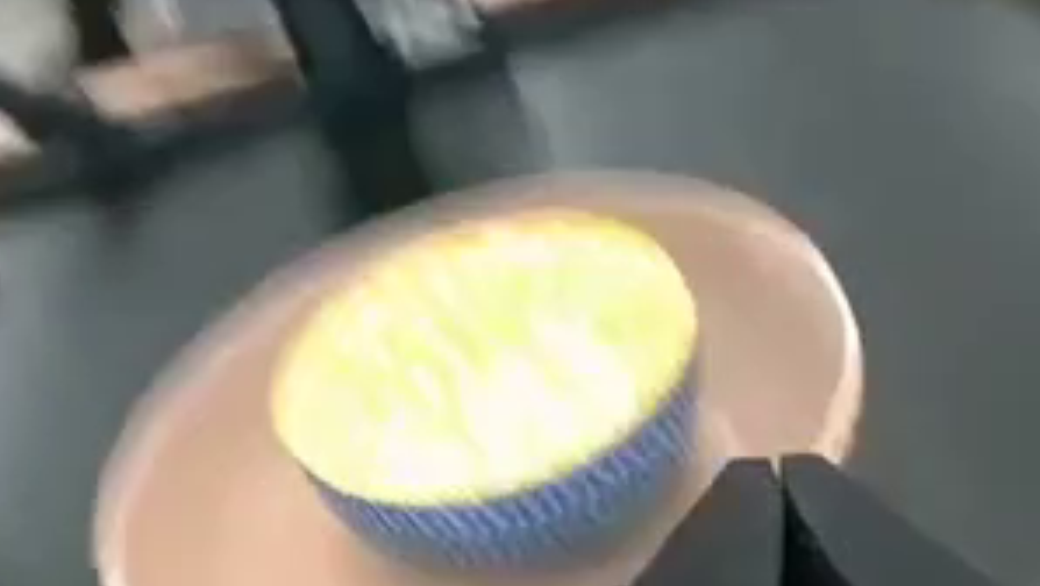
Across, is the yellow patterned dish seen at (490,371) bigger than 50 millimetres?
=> yes
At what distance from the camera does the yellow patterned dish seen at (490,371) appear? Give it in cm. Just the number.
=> 30.7
